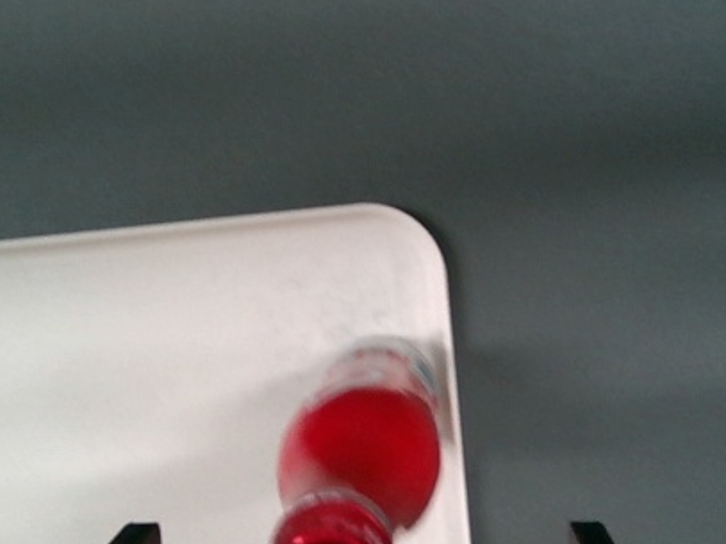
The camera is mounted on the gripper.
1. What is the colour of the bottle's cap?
Red
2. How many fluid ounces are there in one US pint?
16 US fluid ounces
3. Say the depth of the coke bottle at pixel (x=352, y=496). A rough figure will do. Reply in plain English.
Depth: 168 millimeters.
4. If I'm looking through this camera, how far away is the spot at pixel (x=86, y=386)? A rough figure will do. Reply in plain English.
Roughly 327 millimeters.
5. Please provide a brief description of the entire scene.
A bottle with a red label and a red cap is positioned near the corner of a white tray with rounded corners. The tray rests on a plain, dark grey surface. Two small black tips are visible at the bottom edge of the view.
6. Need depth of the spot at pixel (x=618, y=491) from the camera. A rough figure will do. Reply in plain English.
320 millimeters, roughly.
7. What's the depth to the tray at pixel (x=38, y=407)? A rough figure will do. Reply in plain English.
Roughly 328 millimeters.
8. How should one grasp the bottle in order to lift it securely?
Grip it firmly around the body.
